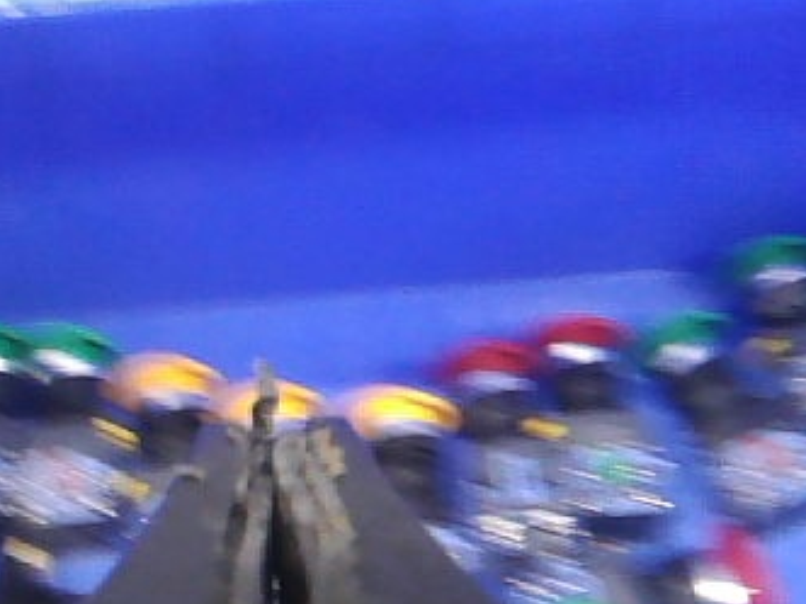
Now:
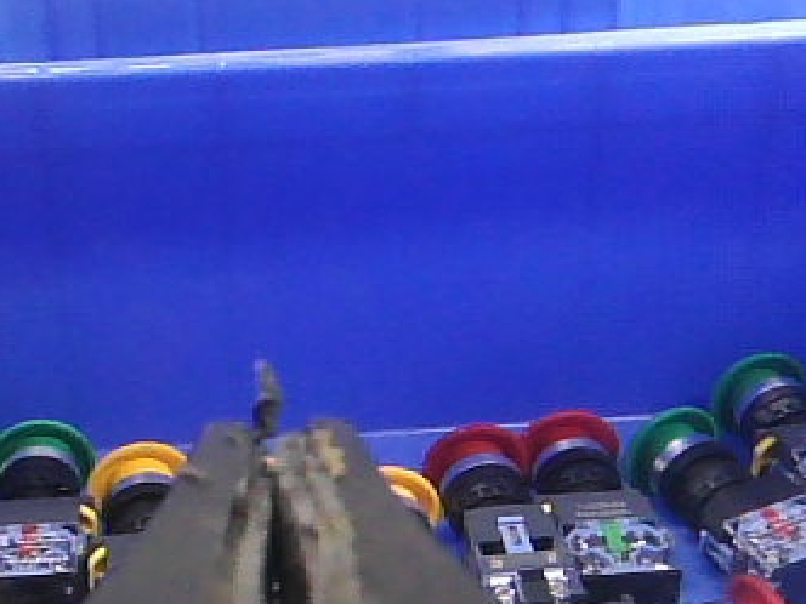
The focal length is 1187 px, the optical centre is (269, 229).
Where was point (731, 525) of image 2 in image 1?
[730, 450]
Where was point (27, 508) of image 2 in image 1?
[67, 439]
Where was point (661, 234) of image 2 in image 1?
[696, 127]
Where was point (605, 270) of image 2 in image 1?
[633, 161]
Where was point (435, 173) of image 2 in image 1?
[462, 84]
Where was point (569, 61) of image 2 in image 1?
out of view
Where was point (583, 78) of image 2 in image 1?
out of view
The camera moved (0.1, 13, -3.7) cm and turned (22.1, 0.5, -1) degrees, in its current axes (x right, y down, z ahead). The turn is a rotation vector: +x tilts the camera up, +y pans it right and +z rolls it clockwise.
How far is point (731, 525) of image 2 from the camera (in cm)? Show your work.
In image 1: (730, 450)
Lens distortion: small
Corrected for the turn = (730, 450) rotated by (-22.1, -0.5, 1) degrees = (786, 998)
Disparity in y = 998 - 525 = 473 px
Pixels from centre = 998 - 229 = 769 px
Depth = (focal length * move down - pixels from centre * move ahead) / disparity = (1187 * 13 - 769 * (-3.7)) / 473 = (15431 - (-2845.3)) / 473 = 18276.3 / 473 = 38.6 cm
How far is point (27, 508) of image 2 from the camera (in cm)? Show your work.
In image 1: (67, 439)
Lens distortion: small
Corrected for the turn = (67, 439) rotated by (-22.1, -0.5, 1) degrees = (14, 971)
Disparity in y = 971 - 508 = 463 px
Pixels from centre = 971 - 229 = 742 px
Depth = (focal length * move down - pixels from centre * move ahead) / disparity = (1187 * 13 - 742 * (-3.7)) / 463 = (15431 - (-2745.4)) / 463 = 18176.4 / 463 = 39.3 cm
